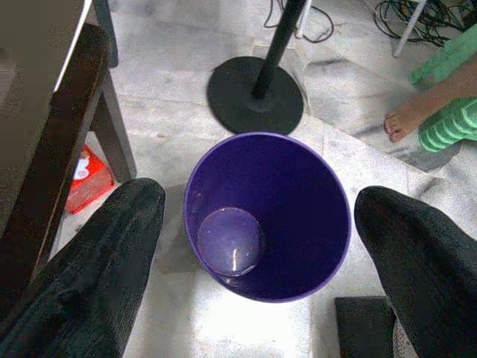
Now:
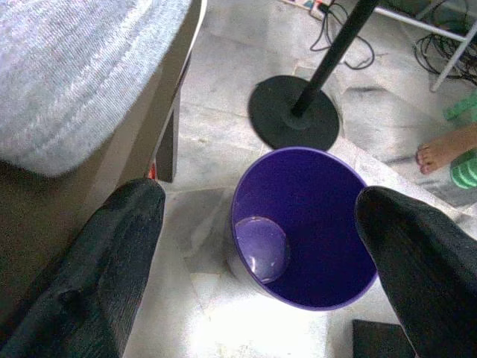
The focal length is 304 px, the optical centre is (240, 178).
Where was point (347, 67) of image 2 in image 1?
[307, 41]
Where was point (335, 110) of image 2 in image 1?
[297, 87]
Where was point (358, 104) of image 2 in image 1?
[321, 79]
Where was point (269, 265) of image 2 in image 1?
[244, 256]
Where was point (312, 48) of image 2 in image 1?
[266, 25]
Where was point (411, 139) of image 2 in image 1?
[377, 108]
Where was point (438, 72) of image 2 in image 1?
[399, 36]
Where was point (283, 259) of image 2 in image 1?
[258, 247]
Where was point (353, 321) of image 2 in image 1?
[335, 299]
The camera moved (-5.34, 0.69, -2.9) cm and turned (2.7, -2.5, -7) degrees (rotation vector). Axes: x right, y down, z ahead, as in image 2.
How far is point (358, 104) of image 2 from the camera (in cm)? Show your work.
Match in image 1: (321, 79)
Lens distortion: small
Without the rotation = (321, 79) rotated by (-2.7, 2.5, 7) degrees = (345, 105)
Parallax in x = 345 - 358 = -13 px
Pixels from centre = 345 - 240 = 105 px
Depth = (focal length × move right - pixels from centre × move ahead) / parallax = (304 × (-5.34) - 105 × (-2.9)) / (-13) = (-1623.36 - (-304.5)) / (-13) = -1318.86 / (-13) = 101.5 cm
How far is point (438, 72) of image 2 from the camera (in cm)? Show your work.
Match in image 1: (399, 36)
Lens distortion: small
Without the rotation = (399, 36) rotated by (-2.7, 2.5, 7) degrees = (429, 71)
Parallax in x = 429 - 438 = -9 px, too small to triangulate
Estimated depth ≈ 116.6 cm
